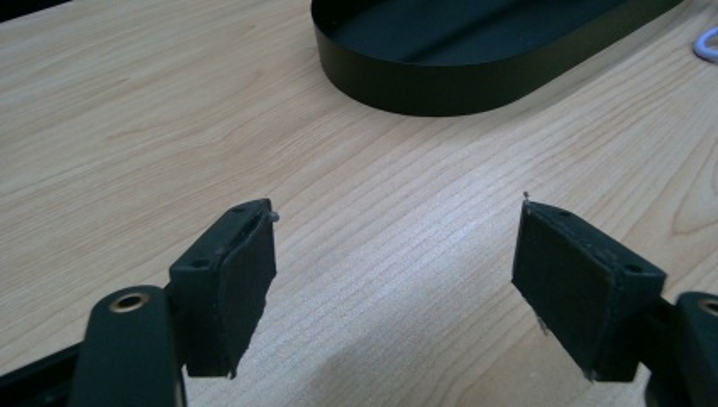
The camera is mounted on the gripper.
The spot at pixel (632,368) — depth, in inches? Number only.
2.7
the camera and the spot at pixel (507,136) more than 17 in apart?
nope
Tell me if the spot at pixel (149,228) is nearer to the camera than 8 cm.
nope
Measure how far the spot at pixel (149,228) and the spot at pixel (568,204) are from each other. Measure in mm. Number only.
186
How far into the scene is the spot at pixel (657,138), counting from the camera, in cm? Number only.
17.4
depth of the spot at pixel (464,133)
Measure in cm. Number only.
18.8
